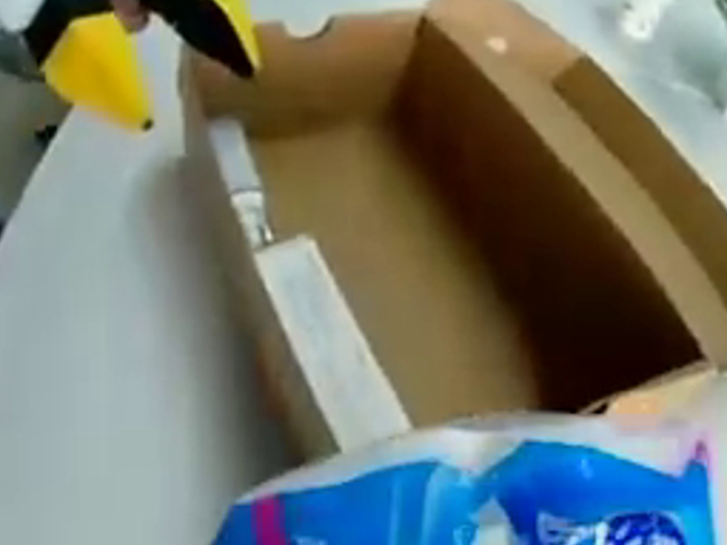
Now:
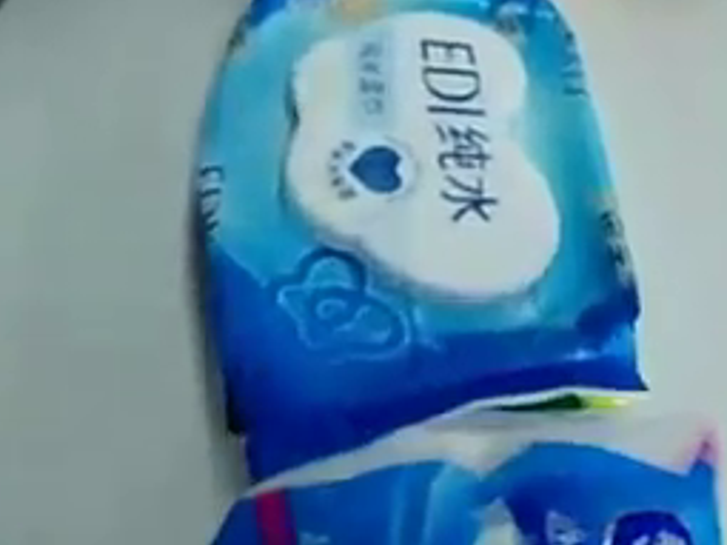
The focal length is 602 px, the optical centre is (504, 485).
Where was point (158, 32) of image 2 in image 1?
out of view
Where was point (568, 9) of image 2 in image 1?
out of view
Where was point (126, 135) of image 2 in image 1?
out of view
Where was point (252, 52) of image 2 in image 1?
out of view
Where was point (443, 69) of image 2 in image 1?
out of view
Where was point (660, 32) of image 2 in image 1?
out of view
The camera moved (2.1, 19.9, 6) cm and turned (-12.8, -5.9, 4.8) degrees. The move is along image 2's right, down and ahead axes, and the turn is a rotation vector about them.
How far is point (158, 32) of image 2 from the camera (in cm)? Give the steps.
In image 1: out of view, so can't triangulate
Depth ~ 17.3 cm
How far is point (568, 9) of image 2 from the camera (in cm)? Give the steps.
In image 1: out of view, so can't triangulate
Depth ~ 21.6 cm
